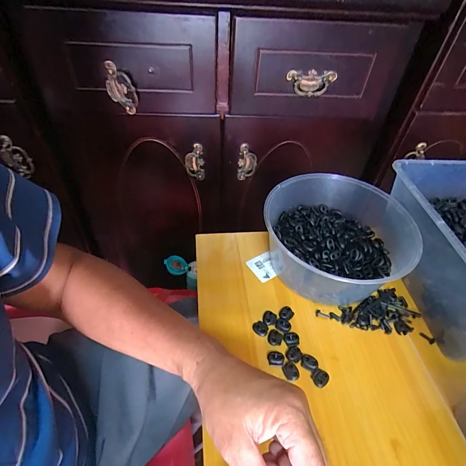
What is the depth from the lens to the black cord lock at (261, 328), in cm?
42.5
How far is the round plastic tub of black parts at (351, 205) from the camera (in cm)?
49.3
